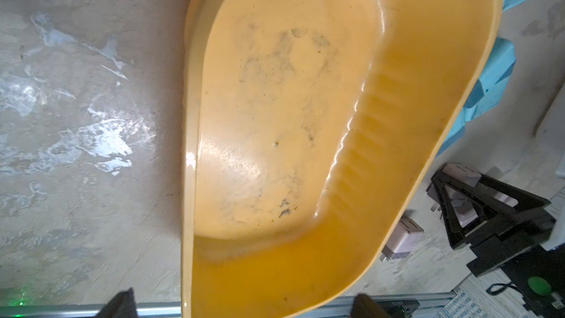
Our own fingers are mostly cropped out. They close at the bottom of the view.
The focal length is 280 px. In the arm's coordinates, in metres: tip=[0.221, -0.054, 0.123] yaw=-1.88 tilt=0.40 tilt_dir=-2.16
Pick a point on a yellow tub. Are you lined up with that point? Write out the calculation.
Yellow tub: at (341, 24)
Spot straight below the gripper: (185, 144)
Offset right in the picture ≈ 0.107 m
Offset up in the picture ≈ 0.063 m
Picture right, in the arm's axes = (cos(yaw), sin(yaw)) = (cos(-1.88), sin(-1.88)) = (-0.304, -0.953)
Picture up, in the arm's axes = (-sin(yaw), cos(yaw)) = (0.953, -0.304)
Move = offset right × picture right + offset up × picture up = 0.107 × (-0.304, -0.953) + 0.063 × (0.953, -0.304) = (0.028, -0.121) m
New position = tip + move = (0.221, -0.054) + (0.028, -0.121) = (0.249, -0.175) m
Distance to move = √(0.028² + (-0.121)²) = 0.124 m
Lined up (within 0.02 m)? 0.124 ≥ 0.02, so no
